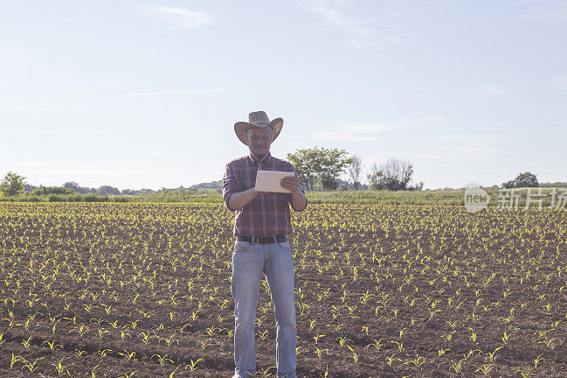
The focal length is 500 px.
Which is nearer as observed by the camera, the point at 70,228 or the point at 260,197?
the point at 260,197

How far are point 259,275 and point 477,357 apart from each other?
8.70 feet

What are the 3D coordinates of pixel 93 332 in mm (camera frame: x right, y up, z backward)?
(-2228, -1685, -5988)

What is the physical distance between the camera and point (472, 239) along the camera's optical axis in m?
13.3

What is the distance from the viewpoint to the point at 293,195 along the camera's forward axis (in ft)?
13.0

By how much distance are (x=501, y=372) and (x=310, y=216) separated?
50.7 feet

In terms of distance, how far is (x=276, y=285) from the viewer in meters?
4.17

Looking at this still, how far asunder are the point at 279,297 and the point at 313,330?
6.80ft

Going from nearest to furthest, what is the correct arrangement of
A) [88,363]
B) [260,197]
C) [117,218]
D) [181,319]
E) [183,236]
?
[260,197], [88,363], [181,319], [183,236], [117,218]

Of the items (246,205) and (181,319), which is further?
(181,319)

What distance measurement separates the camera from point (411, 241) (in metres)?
13.0

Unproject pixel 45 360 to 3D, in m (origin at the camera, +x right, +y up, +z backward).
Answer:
(-2.36, -1.70, -5.09)

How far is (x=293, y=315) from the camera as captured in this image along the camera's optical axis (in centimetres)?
424

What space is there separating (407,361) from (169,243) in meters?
9.12

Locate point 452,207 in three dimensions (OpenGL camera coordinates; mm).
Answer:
(8448, -944, -24703)

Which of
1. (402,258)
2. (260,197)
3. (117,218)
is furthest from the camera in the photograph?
(117,218)

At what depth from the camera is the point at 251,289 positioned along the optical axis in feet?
13.6

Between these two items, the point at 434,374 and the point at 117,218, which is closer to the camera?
the point at 434,374

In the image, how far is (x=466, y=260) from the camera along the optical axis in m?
10.5

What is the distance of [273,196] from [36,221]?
682 inches

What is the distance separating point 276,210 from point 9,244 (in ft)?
38.3

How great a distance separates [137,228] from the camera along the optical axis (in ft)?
54.5

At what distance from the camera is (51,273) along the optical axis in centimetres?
945
